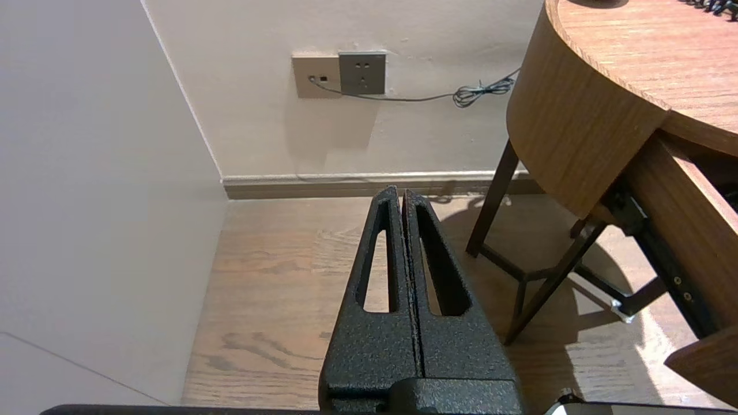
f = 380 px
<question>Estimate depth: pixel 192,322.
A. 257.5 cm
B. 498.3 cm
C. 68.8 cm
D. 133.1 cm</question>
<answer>C</answer>
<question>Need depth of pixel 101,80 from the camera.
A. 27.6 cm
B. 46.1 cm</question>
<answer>B</answer>
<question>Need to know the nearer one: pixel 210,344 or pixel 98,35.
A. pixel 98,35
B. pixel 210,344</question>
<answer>A</answer>
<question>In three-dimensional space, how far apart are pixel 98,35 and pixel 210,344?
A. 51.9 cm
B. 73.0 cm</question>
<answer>A</answer>
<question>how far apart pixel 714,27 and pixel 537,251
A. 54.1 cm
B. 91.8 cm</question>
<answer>A</answer>
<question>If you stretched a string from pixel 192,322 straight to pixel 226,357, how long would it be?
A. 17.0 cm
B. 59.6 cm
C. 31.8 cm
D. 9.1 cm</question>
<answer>D</answer>
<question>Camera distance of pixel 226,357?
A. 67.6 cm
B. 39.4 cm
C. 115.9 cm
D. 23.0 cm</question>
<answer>A</answer>
